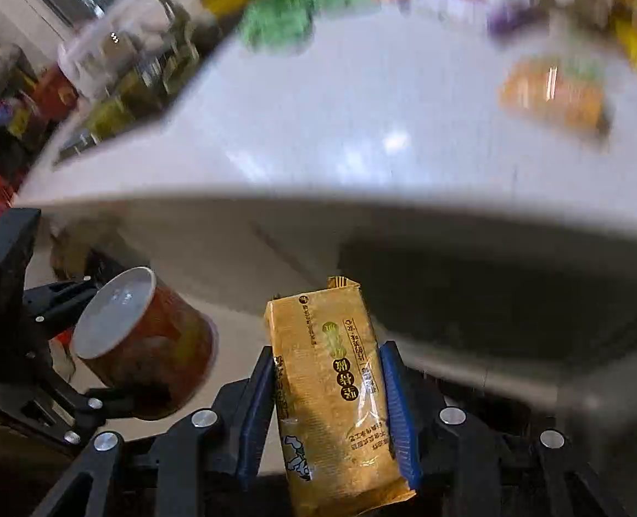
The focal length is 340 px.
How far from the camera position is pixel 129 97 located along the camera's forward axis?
1.994ft

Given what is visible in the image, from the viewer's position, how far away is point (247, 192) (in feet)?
0.74

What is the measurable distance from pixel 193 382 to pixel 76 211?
48.1 centimetres

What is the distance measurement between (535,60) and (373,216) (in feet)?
0.51

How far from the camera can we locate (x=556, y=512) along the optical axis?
39 millimetres

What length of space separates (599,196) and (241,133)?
25.5 centimetres

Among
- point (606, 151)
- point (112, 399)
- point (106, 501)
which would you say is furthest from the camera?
point (112, 399)

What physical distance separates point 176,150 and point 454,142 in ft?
0.84

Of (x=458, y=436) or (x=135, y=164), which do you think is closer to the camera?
(x=458, y=436)

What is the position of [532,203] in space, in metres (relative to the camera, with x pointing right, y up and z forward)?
(0.102, 0.028, 0.138)

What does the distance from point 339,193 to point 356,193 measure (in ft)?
0.04

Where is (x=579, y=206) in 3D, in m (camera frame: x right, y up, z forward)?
(0.125, 0.027, 0.126)

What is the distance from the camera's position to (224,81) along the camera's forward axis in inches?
13.12

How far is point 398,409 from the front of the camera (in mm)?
85

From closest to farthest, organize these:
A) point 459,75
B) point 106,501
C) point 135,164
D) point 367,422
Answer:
1. point 106,501
2. point 367,422
3. point 459,75
4. point 135,164

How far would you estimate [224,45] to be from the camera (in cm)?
40.8

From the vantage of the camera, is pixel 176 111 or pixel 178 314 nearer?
pixel 178 314

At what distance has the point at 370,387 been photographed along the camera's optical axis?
10.9cm

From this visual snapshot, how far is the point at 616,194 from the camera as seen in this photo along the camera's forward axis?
0.387ft

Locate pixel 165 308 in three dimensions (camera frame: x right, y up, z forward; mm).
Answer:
(-93, -29, 188)

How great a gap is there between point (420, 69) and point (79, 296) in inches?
12.26

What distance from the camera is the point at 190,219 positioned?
0.32 m

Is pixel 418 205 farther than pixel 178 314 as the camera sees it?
No
